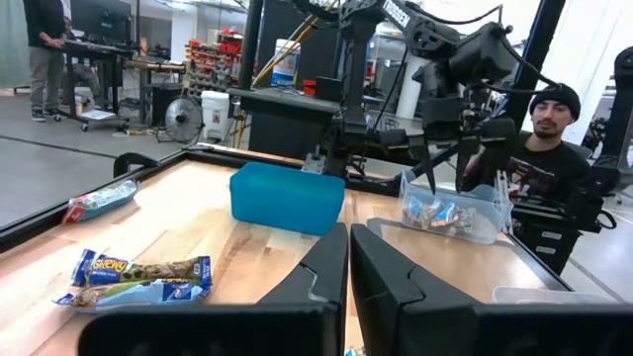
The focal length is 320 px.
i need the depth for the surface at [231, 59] 3588 millimeters
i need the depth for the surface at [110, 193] 500 millimeters
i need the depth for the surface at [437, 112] 449 millimeters
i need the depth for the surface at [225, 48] 3564 millimeters
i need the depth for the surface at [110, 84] 3649 millimeters
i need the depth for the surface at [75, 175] 2456 millimeters
